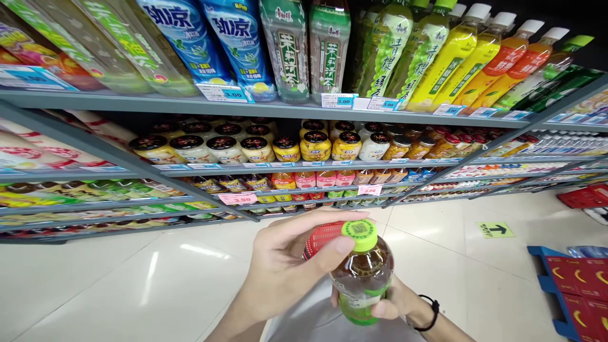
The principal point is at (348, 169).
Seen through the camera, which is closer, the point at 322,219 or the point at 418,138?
the point at 322,219

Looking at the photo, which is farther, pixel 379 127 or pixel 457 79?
pixel 379 127

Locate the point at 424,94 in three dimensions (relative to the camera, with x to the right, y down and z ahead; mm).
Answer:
(177, -231, 351)

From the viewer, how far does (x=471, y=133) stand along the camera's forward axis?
0.644m

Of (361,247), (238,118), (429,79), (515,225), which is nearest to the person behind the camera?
(361,247)

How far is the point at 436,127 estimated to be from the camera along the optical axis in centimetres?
62.3

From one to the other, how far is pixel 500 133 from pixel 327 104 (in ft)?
2.693

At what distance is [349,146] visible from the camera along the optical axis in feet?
1.674

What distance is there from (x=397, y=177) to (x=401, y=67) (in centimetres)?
64.2

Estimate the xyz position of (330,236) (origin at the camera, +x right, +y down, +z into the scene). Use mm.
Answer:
(-147, 730, 1246)

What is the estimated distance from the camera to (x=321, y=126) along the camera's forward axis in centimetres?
51.1

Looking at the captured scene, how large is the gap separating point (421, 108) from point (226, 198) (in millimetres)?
923

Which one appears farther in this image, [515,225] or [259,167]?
[515,225]

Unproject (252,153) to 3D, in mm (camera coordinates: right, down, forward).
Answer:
(-301, -66, 474)

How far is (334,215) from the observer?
13.0cm

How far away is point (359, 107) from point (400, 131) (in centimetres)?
37.4

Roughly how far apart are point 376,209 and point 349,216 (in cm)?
152.0

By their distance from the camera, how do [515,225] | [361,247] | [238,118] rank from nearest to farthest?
[361,247]
[238,118]
[515,225]

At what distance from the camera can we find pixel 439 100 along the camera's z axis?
1.236 feet

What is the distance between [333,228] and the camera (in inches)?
49.45

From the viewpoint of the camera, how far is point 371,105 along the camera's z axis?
0.346m

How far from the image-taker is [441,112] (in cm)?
40.1

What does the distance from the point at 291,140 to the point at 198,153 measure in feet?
0.878
